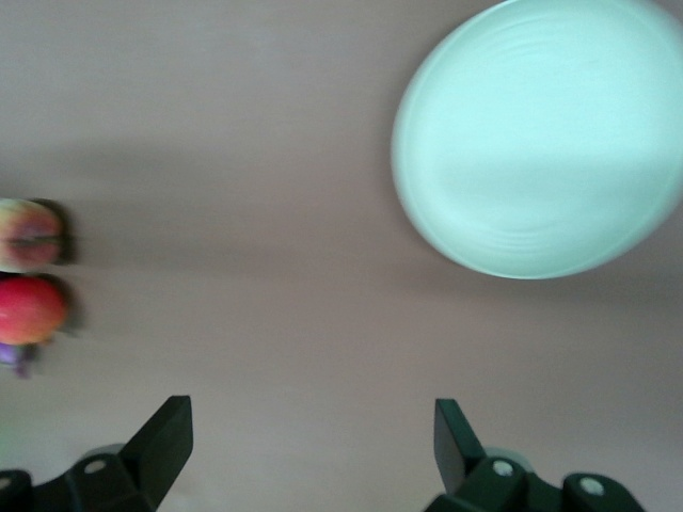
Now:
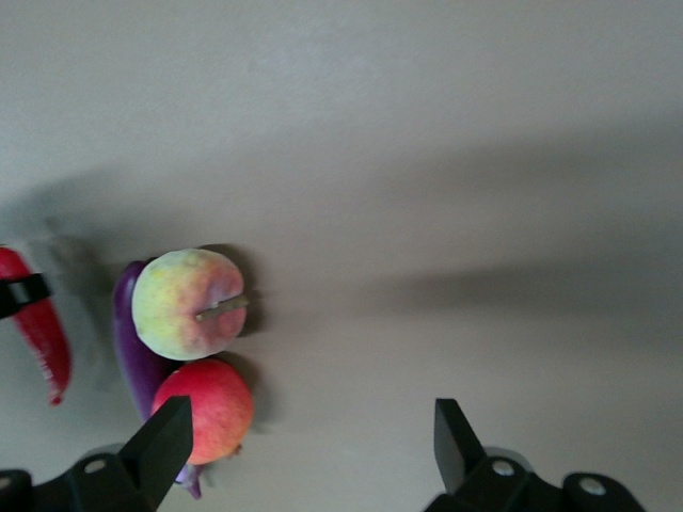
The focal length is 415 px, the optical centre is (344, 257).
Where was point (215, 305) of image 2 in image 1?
[31, 239]
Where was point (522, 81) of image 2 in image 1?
[226, 135]
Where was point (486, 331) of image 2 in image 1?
[212, 285]
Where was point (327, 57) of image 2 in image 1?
[115, 94]
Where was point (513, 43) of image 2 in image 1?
[221, 111]
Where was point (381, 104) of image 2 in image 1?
[148, 130]
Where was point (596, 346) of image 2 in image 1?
[274, 305]
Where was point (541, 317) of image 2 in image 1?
[243, 281]
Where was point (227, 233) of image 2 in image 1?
[53, 192]
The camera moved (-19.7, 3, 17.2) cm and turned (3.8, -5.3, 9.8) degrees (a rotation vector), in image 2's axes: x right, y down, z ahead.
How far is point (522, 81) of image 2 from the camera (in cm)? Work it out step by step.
In image 1: (226, 135)
Lens distortion: small
Corrected for the turn = (226, 135) rotated by (-3.8, 5.3, -9.8) degrees = (252, 184)
Disparity in x = 252 - 522 = -270 px
Pixels from centre = 252 - 344 = -92 px
Depth = (focal length * move right - pixels from centre * move ahead) / disparity = (415 * (-19.7) - (-92) * 17.2) / (-270) = (-8175.5 - (-1582.4)) / (-270) = -6593.1 / (-270) = 24.4 cm
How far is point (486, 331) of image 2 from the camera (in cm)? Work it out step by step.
In image 1: (212, 285)
Lens distortion: small
Corrected for the turn = (212, 285) rotated by (-3.8, 5.3, -9.8) degrees = (261, 330)
Disparity in x = 261 - 486 = -225 px
Pixels from centre = 261 - 344 = -83 px
Depth = (focal length * move right - pixels from centre * move ahead) / disparity = (415 * (-19.7) - (-83) * 17.2) / (-225) = (-8175.5 - (-1427.6)) / (-225) = -6747.9 / (-225) = 30.0 cm
